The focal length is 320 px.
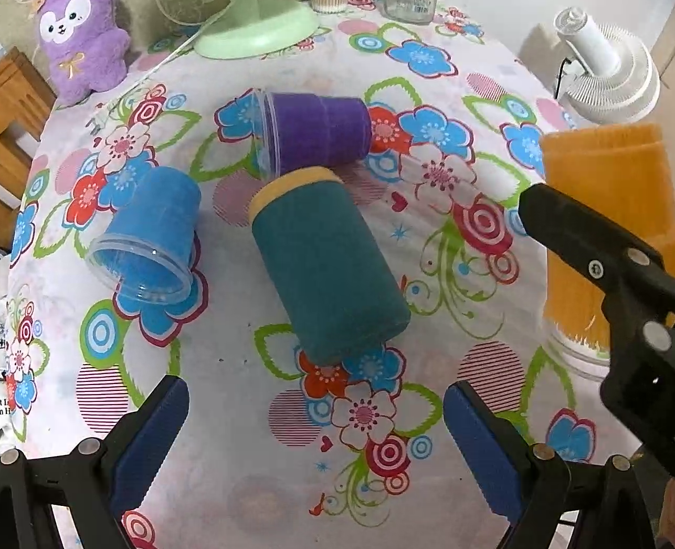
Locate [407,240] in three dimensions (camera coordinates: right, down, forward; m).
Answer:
(0.052, -0.025, 0.235)

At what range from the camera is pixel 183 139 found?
10.73 inches

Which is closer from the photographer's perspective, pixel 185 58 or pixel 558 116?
pixel 558 116

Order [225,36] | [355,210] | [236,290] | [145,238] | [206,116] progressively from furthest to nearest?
[225,36] > [206,116] > [236,290] > [355,210] > [145,238]

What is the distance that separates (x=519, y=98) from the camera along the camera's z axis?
1.014 ft

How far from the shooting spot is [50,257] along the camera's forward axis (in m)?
0.228

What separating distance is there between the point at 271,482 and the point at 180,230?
17.5 centimetres

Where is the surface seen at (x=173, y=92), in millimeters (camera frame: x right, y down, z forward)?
(-189, -219, 302)

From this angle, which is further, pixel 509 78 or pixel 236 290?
pixel 509 78

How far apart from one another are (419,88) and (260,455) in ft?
1.205

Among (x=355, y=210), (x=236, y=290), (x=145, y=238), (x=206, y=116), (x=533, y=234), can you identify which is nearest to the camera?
(x=533, y=234)

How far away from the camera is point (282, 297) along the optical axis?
18.3 centimetres

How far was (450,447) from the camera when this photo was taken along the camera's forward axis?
18.5 centimetres

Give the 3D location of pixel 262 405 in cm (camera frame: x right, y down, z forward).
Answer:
(-4.8, 8.5, 19.4)

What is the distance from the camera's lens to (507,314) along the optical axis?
0.217 meters

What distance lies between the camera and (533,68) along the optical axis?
635mm

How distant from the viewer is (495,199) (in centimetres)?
25.1

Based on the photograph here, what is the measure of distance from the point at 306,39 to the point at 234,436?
439 millimetres

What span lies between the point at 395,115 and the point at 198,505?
368mm

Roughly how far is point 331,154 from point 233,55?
0.797 feet

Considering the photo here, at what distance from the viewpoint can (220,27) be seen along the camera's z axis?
0.320 metres

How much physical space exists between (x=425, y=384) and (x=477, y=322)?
59mm

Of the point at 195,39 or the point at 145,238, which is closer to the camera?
the point at 145,238
